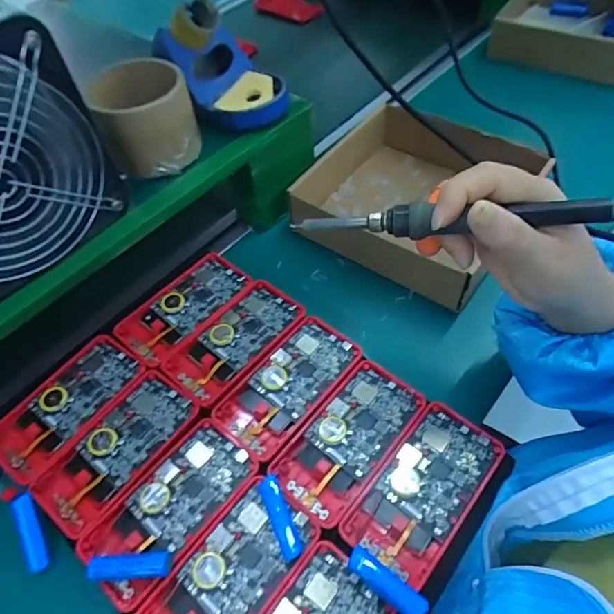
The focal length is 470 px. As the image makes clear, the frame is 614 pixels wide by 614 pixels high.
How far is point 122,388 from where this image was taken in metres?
0.392

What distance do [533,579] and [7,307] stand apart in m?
0.395

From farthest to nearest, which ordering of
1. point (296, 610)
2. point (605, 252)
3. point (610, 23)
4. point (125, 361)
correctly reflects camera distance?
point (610, 23) → point (125, 361) → point (605, 252) → point (296, 610)

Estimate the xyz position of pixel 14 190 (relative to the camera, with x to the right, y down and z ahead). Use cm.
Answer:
(-19.0, -7.6, 30.4)

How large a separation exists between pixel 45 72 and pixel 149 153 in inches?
4.27

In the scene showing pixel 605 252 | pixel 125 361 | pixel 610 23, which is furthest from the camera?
pixel 610 23

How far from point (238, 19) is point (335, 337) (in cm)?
91.4

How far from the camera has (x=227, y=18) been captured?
1050 millimetres

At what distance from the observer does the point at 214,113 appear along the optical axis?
437mm

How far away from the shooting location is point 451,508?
1.046 feet

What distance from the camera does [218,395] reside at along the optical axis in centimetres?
38.1

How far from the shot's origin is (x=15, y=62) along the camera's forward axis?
10.74 inches

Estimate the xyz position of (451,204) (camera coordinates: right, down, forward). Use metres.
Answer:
(0.079, -0.056, 0.254)

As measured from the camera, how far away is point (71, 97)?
12.07 inches

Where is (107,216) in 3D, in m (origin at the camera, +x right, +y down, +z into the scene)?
(-0.158, -0.071, 0.370)

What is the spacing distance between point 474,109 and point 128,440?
1.502 ft

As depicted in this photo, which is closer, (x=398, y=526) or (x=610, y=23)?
(x=398, y=526)

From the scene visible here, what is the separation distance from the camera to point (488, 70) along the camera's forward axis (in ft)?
2.312

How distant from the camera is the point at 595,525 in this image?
0.214 metres

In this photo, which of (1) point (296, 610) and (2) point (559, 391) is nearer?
(1) point (296, 610)

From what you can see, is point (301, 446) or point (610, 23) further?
point (610, 23)

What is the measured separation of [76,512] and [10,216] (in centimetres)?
21.3

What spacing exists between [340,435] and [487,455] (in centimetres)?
10.7
